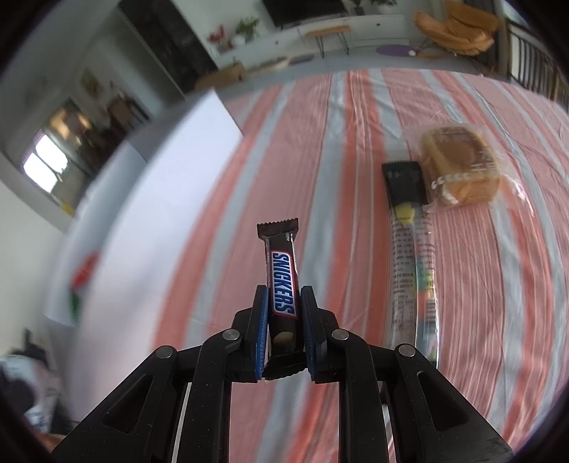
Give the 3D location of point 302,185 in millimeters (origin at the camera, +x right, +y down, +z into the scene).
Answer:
(22, -56, 242)

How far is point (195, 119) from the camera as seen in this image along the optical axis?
0.25 m

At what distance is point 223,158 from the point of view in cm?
31.7

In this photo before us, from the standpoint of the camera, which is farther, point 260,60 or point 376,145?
point 260,60

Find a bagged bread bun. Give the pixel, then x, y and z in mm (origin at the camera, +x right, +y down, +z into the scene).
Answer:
[461, 167], at (149, -56, 131)

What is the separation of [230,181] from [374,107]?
241mm

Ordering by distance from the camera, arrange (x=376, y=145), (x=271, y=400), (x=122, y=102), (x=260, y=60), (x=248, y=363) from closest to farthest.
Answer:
(x=248, y=363) → (x=271, y=400) → (x=376, y=145) → (x=260, y=60) → (x=122, y=102)

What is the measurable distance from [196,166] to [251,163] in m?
0.08

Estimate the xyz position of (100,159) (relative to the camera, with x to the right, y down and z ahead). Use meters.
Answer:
(-3.271, -1.364, 2.761)

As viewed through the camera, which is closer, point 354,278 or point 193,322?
point 354,278

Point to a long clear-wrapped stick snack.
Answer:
[413, 271]

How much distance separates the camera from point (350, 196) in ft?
0.69

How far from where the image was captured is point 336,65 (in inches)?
59.75

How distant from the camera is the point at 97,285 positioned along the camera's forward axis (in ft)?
0.52

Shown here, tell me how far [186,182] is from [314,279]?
0.20m

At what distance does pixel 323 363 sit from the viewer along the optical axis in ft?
0.21

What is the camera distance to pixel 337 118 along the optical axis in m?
0.28

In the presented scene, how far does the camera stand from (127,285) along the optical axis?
0.19 m

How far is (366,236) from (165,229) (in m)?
0.22
